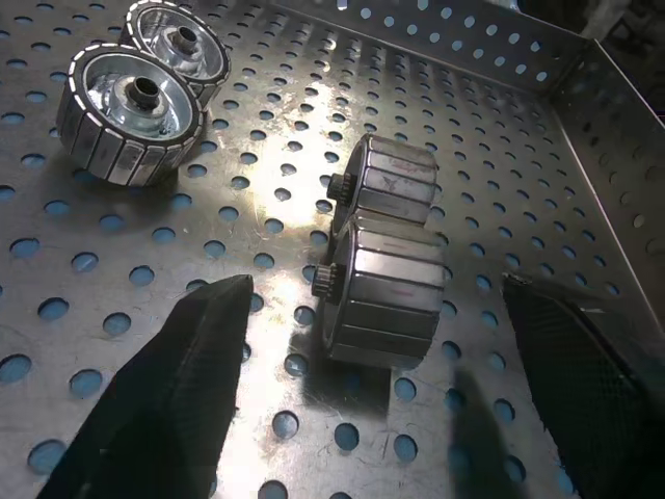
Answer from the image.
- please estimate depth for the spot at 50,236
- 11.3 centimetres
- Quick one: depth of the spot at 186,51?
- 14.5 centimetres
- What's the depth to the spot at 596,270?
- 17.8 centimetres
- What is the distance between the camera and the spot at 470,159?
- 20.6 centimetres
- Tell which is farther away: the spot at 49,467 or the spot at 170,100.
- The spot at 170,100
- The spot at 276,247 is how far from the camera?
- 13.6 centimetres
